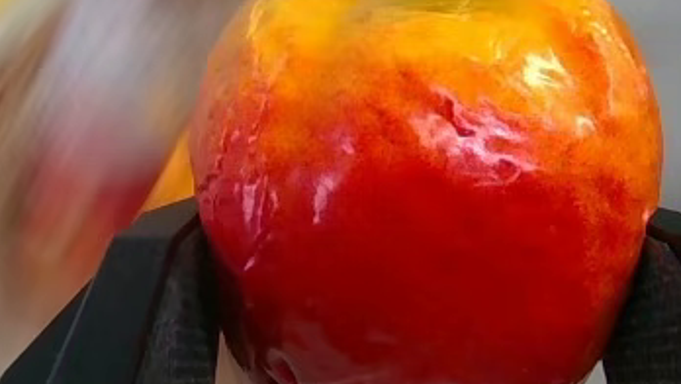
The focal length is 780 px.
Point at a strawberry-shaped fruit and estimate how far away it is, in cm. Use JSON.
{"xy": [429, 249], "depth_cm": 7.2}
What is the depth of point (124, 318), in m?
0.070
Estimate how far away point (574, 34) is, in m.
0.079
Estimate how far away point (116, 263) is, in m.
0.078
